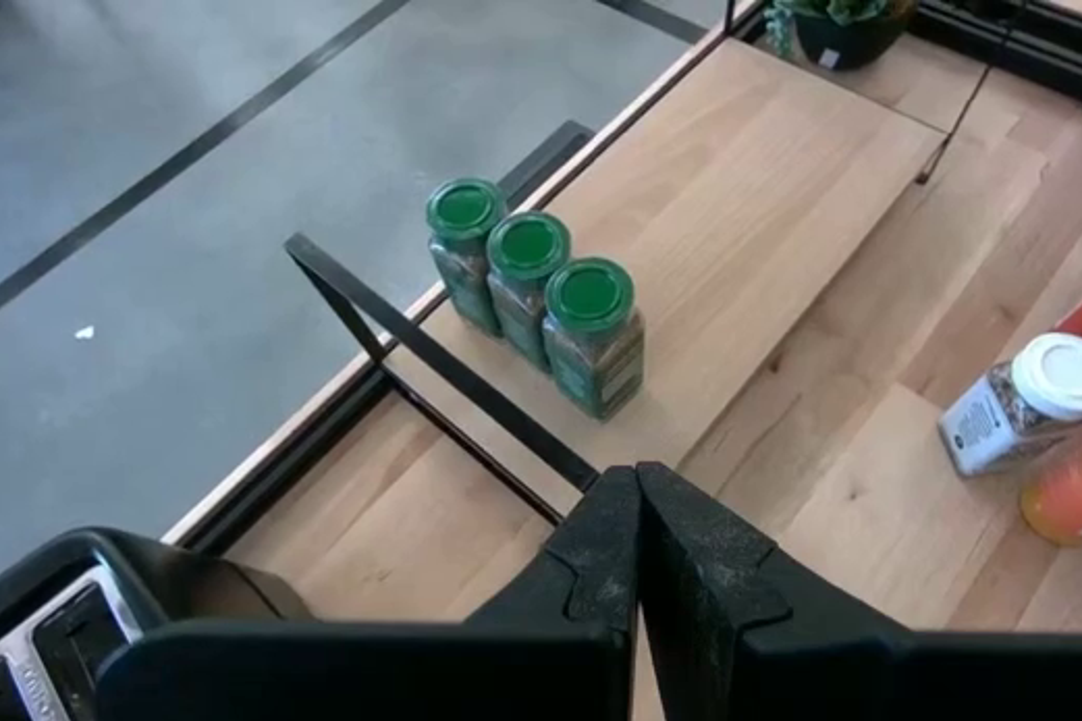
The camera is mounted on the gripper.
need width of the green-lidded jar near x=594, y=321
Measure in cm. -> 5.2 centimeters.
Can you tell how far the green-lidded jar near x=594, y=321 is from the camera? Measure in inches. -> 12.8 inches.
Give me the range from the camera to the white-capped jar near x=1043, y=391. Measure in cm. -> 33.8 centimeters.
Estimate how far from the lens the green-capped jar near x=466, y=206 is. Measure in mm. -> 365 millimeters.
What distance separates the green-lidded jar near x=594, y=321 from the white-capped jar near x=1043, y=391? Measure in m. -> 0.232 meters.
